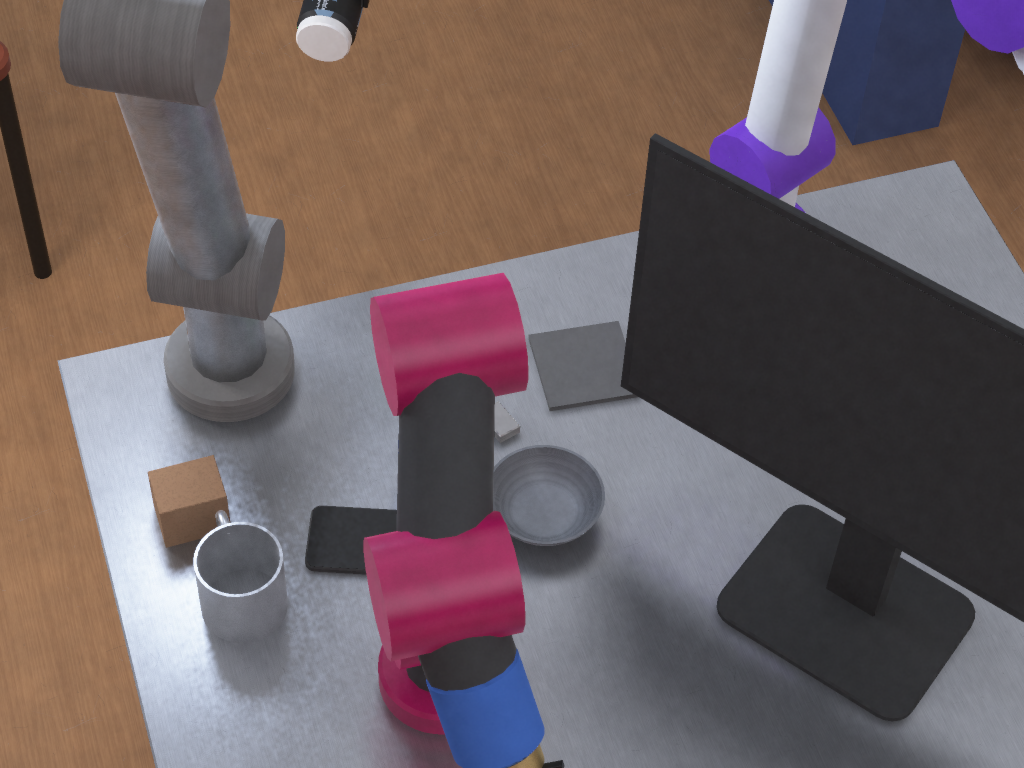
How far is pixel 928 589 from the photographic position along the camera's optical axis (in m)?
2.083

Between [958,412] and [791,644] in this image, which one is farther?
[791,644]

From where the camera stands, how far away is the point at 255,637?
202.9cm

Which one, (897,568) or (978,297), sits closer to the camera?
(897,568)

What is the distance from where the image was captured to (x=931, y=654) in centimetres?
203.7

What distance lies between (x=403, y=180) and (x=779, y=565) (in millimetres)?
1491

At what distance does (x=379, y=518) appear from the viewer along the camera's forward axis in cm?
211.7

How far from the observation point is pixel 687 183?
178.3 centimetres

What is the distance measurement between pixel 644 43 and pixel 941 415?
1.965 metres

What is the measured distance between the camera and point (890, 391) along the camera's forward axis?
179.9cm

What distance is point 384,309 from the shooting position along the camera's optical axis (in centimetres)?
154.7

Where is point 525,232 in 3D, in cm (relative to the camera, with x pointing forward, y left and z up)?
(335.9, -2.2, 24.5)

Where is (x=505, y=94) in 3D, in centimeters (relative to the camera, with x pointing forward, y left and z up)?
(354.9, 1.1, 49.4)

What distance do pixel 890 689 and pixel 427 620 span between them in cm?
67.6

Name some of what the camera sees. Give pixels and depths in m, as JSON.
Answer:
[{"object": "tile", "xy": [580, 365], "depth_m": 2.247}, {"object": "mug", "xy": [240, 581], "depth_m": 2.071}]

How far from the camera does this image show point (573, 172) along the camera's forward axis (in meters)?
3.443

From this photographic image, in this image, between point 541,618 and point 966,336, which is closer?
point 966,336

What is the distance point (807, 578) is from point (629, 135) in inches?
60.75
